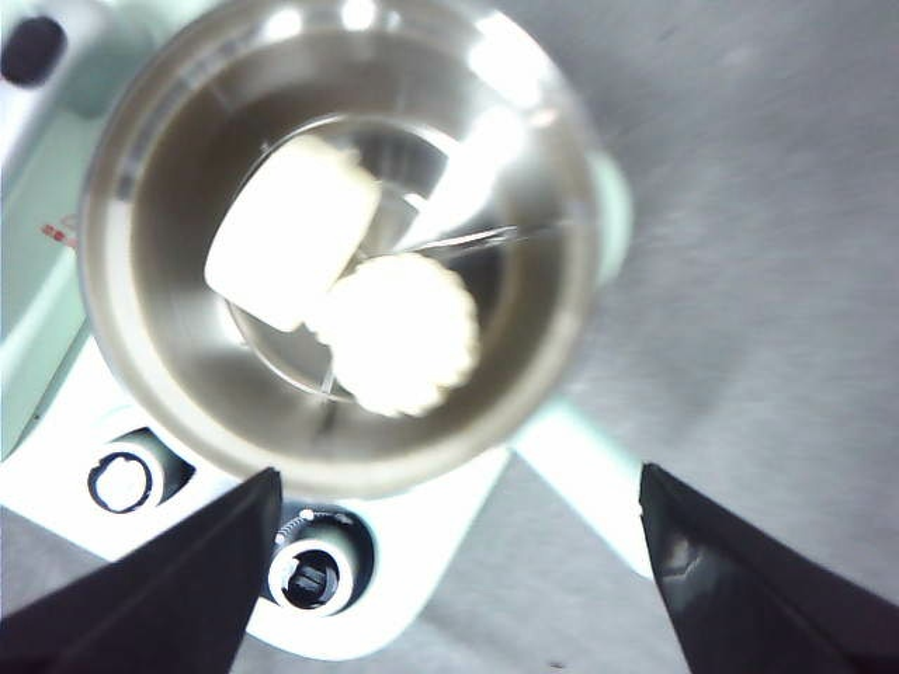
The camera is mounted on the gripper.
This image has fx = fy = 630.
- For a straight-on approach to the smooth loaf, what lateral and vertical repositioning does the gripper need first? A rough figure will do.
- left by 2 inches, up by 1 inch
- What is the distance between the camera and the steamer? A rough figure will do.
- 8 inches
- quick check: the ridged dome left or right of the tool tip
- left
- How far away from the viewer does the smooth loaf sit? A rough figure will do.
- 8 inches
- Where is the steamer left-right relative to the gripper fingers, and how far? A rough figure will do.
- left by 4 inches
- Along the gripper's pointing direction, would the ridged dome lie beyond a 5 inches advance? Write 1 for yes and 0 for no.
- 0
